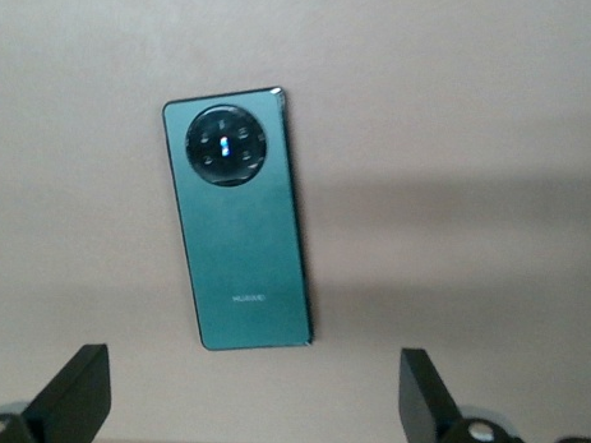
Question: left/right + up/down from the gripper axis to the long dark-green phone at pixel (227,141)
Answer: Left: 25 millimeters, up: 68 millimeters

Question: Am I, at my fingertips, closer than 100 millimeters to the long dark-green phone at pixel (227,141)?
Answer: No

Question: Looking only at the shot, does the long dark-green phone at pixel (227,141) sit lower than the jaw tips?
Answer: No

